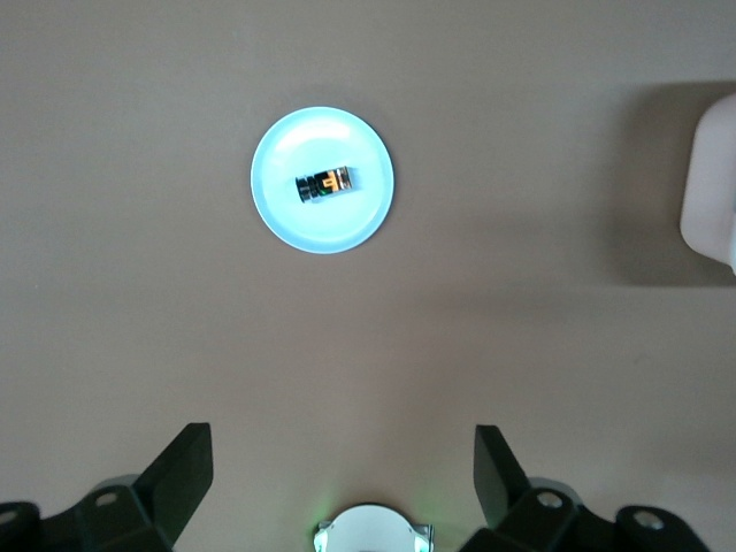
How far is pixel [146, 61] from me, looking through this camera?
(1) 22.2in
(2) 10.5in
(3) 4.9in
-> (1)
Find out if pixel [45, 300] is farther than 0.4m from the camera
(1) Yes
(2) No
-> (1)
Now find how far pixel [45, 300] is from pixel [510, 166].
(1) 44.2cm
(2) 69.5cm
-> (2)
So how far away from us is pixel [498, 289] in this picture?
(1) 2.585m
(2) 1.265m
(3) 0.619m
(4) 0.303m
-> (3)
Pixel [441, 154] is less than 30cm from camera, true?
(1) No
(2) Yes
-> (1)
